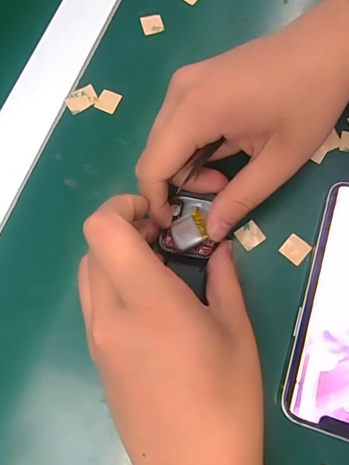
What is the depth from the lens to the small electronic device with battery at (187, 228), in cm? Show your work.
Opposite edges: (185, 190), (185, 256)
Real size across the line of sight: about 4.0 cm
Size in the image = 256 - 190 = 66 px
Focal length: about 390 px
Distance = focal length * real size / size in the image = 390 * 4.0 / 66 = 23.6 cm
